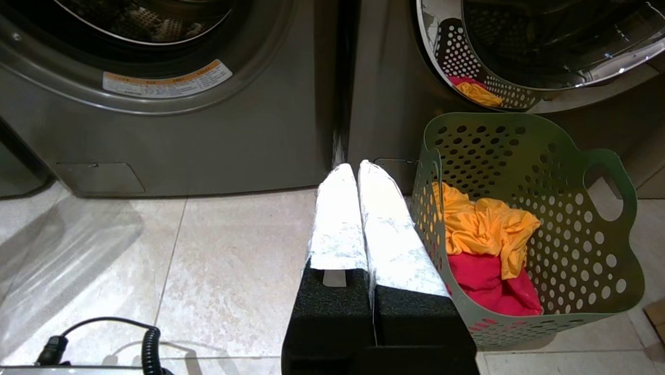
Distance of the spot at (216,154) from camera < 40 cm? no
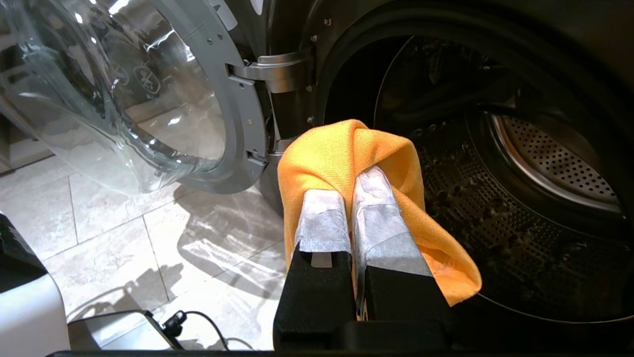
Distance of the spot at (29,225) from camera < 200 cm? yes
